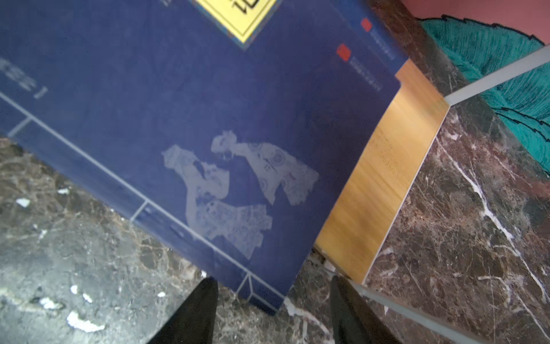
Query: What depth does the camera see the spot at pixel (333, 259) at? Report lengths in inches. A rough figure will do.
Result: The spot at pixel (333, 259) sits about 5 in away.
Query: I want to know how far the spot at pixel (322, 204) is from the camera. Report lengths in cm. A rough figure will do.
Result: 9 cm, roughly.
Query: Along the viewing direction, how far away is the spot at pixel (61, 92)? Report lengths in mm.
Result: Depth: 76 mm.
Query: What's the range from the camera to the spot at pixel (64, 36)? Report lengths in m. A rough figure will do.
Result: Estimated at 0.08 m.
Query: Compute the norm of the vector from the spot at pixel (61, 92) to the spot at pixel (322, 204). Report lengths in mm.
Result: Best guess: 118 mm.
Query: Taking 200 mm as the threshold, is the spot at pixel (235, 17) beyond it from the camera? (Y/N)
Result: N
